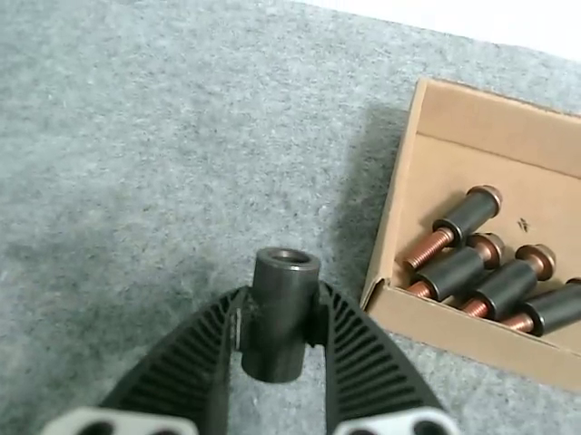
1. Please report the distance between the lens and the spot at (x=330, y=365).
roughly 0.092 metres
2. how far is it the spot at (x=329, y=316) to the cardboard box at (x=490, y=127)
roughly 0.209 metres
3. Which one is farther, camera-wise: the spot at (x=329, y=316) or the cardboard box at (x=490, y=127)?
the cardboard box at (x=490, y=127)
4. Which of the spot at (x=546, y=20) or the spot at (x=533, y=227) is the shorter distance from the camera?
the spot at (x=533, y=227)
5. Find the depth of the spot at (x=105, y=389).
roughly 0.162 metres
